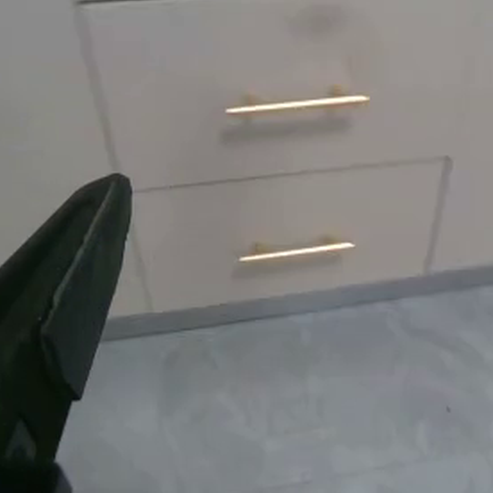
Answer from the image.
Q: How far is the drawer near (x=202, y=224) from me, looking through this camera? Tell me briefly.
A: The drawer near (x=202, y=224) sits 77.4 cm from the camera.
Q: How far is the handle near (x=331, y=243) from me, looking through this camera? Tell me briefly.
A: The handle near (x=331, y=243) sits 86.1 cm from the camera.
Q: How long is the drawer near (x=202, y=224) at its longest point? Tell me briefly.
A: The overall length of the drawer near (x=202, y=224) works out to 42.0 cm.
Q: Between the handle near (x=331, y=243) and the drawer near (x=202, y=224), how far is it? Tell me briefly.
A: Going straight from the drawer near (x=202, y=224) to the handle near (x=331, y=243) covers 19.6 cm.
